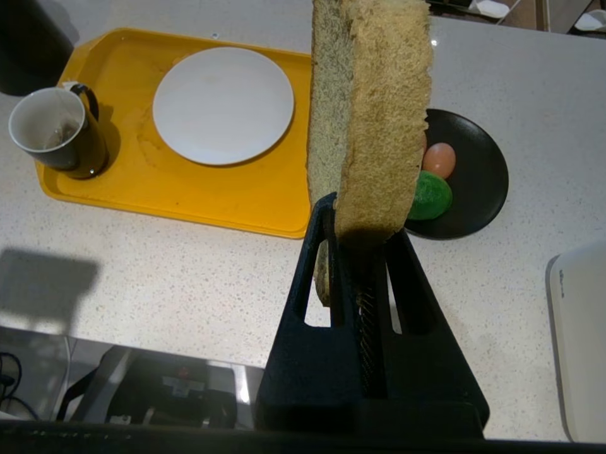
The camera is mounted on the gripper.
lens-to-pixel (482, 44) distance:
665 mm
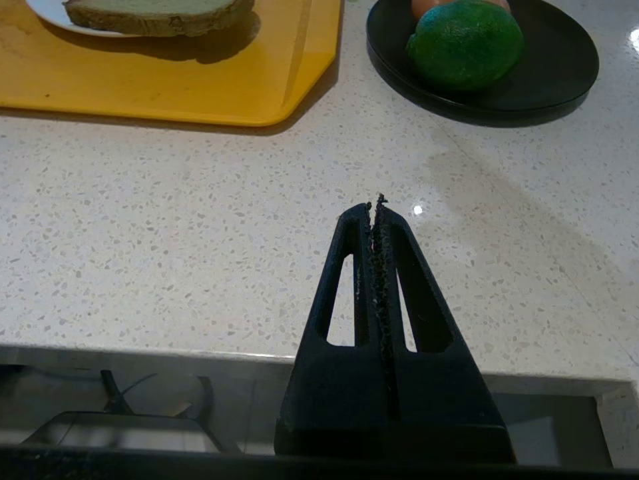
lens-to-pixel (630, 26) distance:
432 mm
